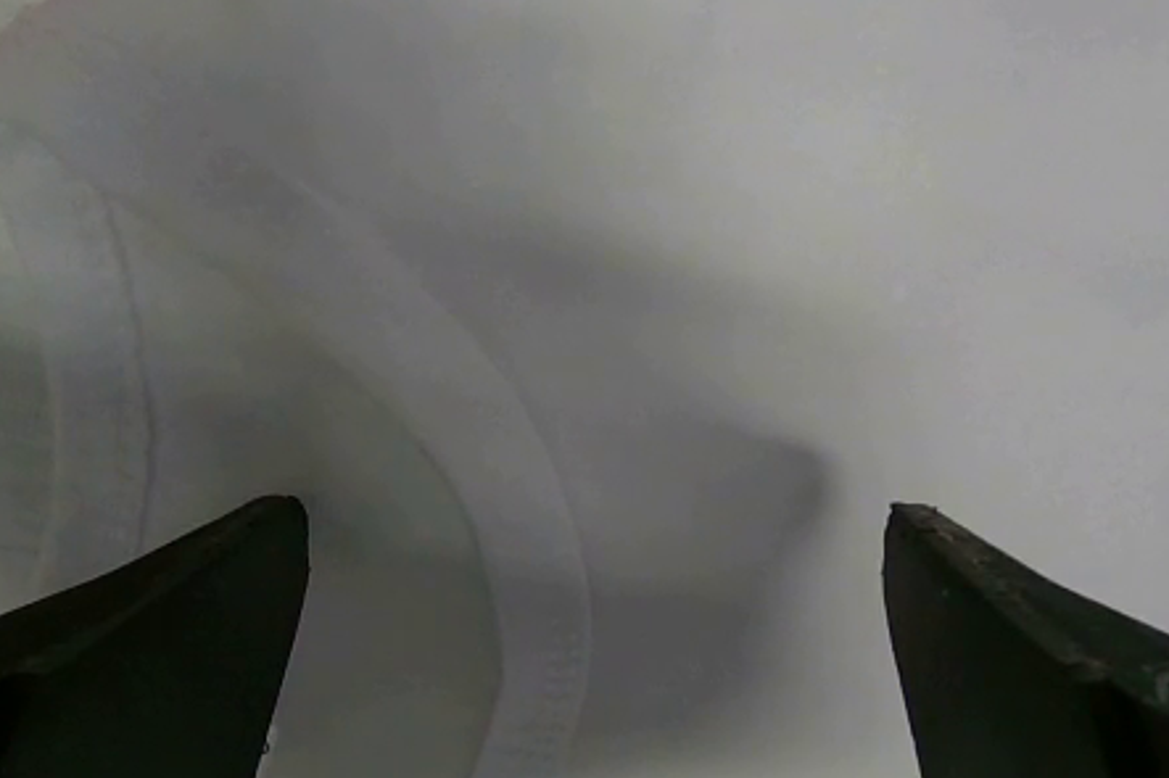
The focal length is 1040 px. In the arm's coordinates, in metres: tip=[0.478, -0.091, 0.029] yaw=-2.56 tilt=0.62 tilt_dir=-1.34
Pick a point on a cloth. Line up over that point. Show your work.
Cloth: at (761, 154)
Going straight down, the gripper lands at: (571, 489)
Error right in the image ≈ 0.029 m
Error up in the image ≈ 0.051 m
Image right, in the arm's axes = (cos(yaw), sin(yaw)) = (cos(-2.56), sin(-2.56)) = (-0.836, -0.549)
Image up, in the arm's axes = (-sin(yaw), cos(yaw)) = (0.549, -0.836)
Move = error right × image right + error up × image up = 0.029 × (-0.836, -0.549) + 0.051 × (0.549, -0.836) = (0.004, -0.059) m
Target = tip + move = (0.478, -0.091) + (0.004, -0.059) = (0.482, -0.150) m
Length of the move = √(0.004² + (-0.059)²) = 0.059 m
Already lined up (within 0.02 m)? 0.059 ≥ 0.02, so no
